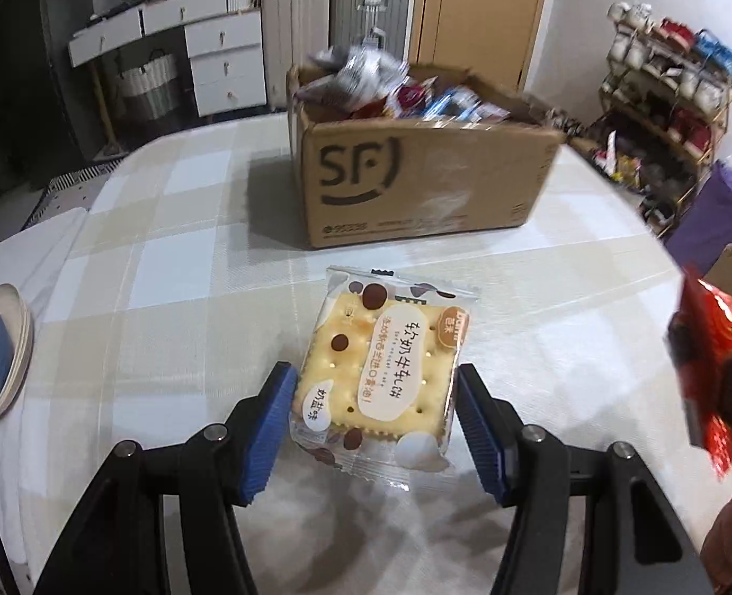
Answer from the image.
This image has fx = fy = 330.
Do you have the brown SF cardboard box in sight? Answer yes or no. Yes
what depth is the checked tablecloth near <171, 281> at 27.1 centimeters
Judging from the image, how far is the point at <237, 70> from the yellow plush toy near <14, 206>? Not in the image
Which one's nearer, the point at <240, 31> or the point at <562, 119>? The point at <240, 31>
